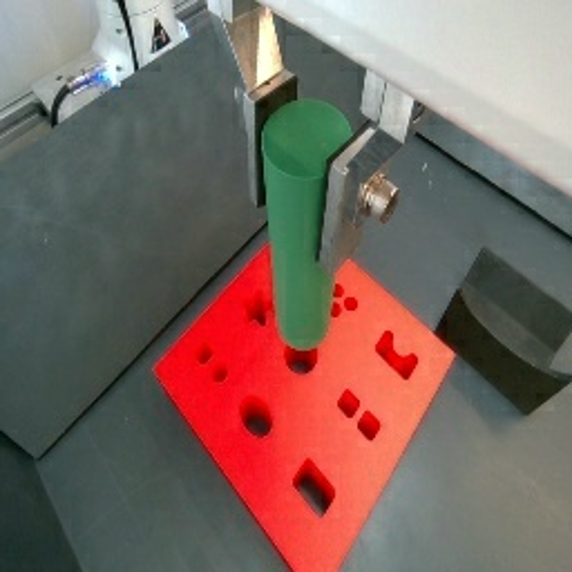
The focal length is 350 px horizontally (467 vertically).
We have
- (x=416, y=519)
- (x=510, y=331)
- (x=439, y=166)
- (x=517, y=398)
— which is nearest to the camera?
(x=416, y=519)

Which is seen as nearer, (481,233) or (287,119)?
(287,119)

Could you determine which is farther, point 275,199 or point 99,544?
point 99,544

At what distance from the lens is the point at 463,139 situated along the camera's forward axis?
21.25 inches

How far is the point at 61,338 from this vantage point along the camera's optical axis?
372 millimetres

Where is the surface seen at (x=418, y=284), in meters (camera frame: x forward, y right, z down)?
(0.464, 0.186, -0.004)

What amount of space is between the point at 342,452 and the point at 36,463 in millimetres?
329

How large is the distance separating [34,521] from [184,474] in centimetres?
13.7

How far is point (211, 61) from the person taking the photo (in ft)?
1.46

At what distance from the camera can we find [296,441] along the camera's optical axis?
1.095 feet

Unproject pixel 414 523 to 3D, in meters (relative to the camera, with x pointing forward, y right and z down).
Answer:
(0.348, 0.136, 0.177)

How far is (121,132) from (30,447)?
0.28 meters

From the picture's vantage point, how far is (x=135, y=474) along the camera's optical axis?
0.37 metres

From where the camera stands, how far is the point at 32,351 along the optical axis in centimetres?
35.6

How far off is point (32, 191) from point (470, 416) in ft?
1.64

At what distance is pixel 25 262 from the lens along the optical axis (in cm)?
34.6

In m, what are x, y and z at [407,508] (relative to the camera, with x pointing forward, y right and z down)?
(0.354, 0.131, 0.168)

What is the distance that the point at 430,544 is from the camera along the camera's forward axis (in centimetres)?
34.1

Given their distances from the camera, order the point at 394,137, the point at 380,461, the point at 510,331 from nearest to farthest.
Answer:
the point at 394,137 → the point at 380,461 → the point at 510,331

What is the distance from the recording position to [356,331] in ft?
1.25

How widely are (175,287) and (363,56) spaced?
392mm

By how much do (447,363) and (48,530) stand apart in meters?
0.42
